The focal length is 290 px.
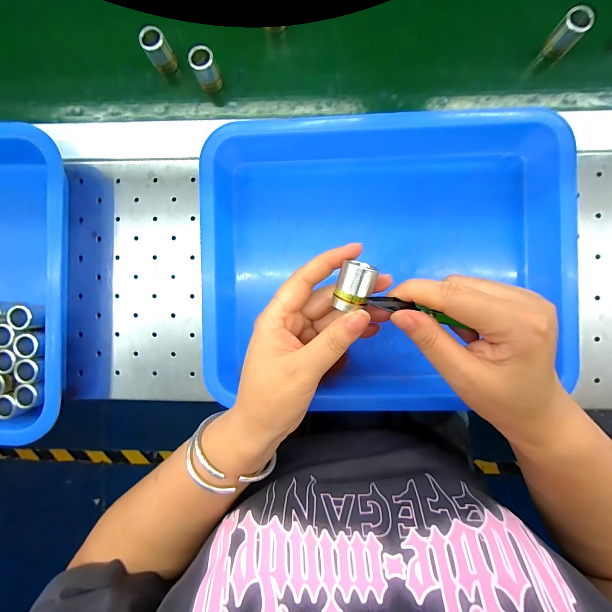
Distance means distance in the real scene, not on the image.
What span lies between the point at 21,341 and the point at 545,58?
578 millimetres

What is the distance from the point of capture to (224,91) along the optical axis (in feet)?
0.988

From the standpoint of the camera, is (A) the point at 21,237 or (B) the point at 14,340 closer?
(B) the point at 14,340

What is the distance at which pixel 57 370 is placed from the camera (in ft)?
0.911

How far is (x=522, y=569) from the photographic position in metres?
0.169

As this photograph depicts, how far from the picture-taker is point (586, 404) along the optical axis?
0.279 m

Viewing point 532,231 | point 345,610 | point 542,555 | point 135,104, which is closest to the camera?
point 345,610

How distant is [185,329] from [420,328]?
0.229 metres

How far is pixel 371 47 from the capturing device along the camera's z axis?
0.971 ft

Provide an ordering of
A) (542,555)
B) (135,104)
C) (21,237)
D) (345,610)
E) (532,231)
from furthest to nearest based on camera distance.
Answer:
(21,237), (135,104), (532,231), (542,555), (345,610)

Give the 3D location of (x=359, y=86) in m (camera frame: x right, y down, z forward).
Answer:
(0.054, -0.223, 0.293)

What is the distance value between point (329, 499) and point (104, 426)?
110.7 cm

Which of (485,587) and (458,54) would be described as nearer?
(485,587)

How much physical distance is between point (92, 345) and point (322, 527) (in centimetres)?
28.3

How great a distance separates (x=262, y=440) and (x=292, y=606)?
0.086 metres

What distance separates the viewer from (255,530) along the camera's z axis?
19.3 cm

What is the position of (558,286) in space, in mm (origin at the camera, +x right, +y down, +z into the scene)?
(220, -17, 251)

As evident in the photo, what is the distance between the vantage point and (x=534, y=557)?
17.6cm

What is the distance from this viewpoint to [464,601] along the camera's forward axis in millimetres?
159

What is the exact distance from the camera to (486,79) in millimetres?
287

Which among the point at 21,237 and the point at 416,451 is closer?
the point at 416,451

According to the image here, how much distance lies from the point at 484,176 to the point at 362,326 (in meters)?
0.215

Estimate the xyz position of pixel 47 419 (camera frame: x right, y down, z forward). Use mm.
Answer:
(-240, 105, 268)
